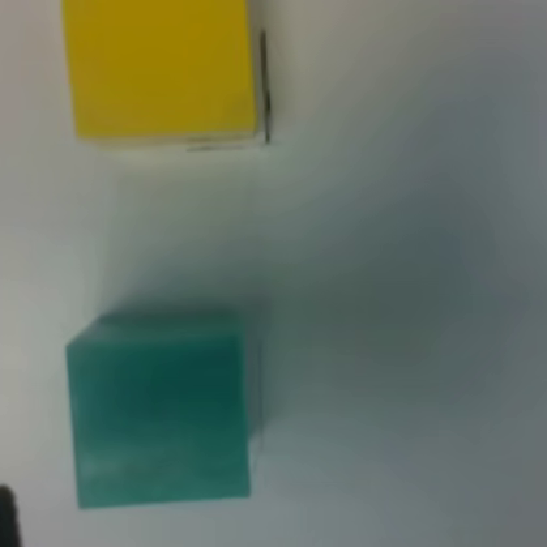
Compute the distance between the fingertips and the yellow cube near (161,65).
Approximately 10.8cm.

The teal-green cube near (161,407) — how far ahead of the fingertips along the approach axis?
Approximately 6.5cm.

Please report the left/right offset of the teal-green cube near (161,407) from the gripper.
2.7cm to the left.

